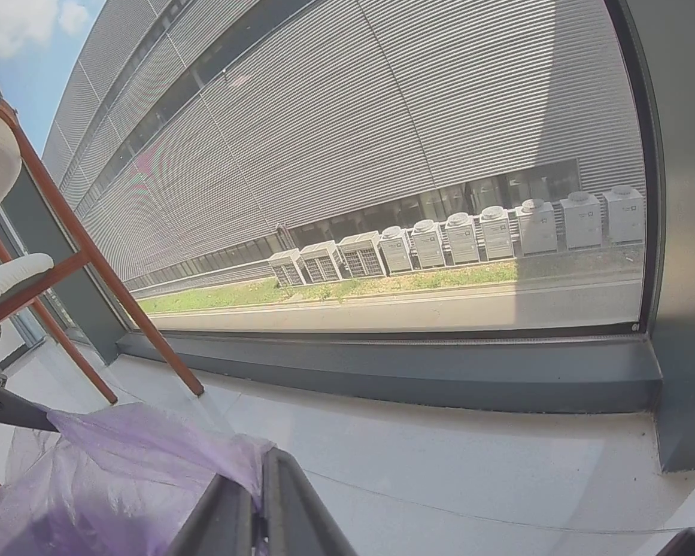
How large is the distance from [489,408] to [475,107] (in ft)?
1.102

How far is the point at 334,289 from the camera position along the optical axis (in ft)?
1.659

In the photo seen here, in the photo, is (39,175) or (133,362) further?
(133,362)

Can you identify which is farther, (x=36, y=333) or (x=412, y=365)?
(x=36, y=333)

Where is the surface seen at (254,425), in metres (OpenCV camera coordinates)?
(-0.146, 0.248, 0.467)

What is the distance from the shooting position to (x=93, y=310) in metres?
0.866

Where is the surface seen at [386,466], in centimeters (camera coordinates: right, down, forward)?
(5.7, 22.5, 34.6)

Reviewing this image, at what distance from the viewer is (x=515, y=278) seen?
375 mm

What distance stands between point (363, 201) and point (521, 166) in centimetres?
19.2

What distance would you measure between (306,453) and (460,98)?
469 millimetres

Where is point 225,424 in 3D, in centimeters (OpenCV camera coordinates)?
(-20.6, 26.3, 48.6)

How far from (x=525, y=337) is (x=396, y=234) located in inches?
8.46

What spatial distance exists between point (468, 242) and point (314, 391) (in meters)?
0.329

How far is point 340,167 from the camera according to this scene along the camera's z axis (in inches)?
15.62

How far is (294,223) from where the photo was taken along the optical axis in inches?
18.60

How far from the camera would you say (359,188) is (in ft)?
1.322

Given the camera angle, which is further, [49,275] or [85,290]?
[85,290]

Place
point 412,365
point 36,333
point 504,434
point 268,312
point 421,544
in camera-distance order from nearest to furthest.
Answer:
point 421,544 → point 504,434 → point 412,365 → point 268,312 → point 36,333

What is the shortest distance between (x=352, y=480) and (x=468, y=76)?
462 mm

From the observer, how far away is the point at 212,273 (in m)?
0.619

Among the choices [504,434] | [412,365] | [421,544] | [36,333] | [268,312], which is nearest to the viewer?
[421,544]

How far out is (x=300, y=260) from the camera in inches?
19.83

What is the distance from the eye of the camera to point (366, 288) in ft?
1.570
